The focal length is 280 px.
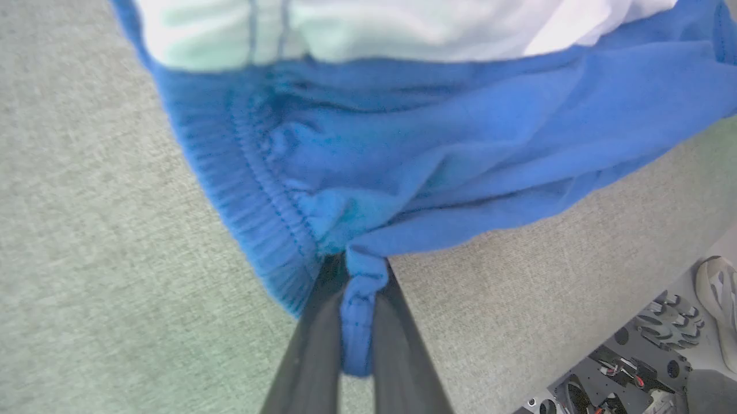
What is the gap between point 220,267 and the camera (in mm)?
107

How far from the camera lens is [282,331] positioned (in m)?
0.109

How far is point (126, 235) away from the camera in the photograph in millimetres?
100

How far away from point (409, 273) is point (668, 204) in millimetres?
174

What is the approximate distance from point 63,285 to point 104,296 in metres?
0.015

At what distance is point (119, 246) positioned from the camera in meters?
0.100

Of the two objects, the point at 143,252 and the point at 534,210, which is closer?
the point at 143,252

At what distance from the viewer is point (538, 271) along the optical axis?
136 millimetres

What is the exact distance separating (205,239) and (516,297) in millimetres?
138

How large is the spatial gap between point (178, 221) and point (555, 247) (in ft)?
0.561

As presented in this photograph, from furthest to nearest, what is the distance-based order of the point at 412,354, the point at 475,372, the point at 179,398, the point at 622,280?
1. the point at 622,280
2. the point at 475,372
3. the point at 179,398
4. the point at 412,354

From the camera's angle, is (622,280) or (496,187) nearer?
(496,187)

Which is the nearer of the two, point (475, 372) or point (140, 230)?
point (140, 230)

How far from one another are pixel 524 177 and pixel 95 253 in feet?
0.571

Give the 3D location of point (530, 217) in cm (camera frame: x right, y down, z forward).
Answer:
(7.5, -0.1, 12.9)

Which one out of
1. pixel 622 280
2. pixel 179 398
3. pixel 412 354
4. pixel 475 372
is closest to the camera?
pixel 412 354

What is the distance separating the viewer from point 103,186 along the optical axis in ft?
0.328

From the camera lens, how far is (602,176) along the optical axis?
14.1cm

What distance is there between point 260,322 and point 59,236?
0.259ft

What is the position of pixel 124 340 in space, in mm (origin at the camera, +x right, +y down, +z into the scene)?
(-88, 44, 97)

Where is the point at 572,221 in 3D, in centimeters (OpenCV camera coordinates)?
(10.7, 0.1, 14.4)

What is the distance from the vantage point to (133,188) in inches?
4.02

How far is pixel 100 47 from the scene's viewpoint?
104 millimetres
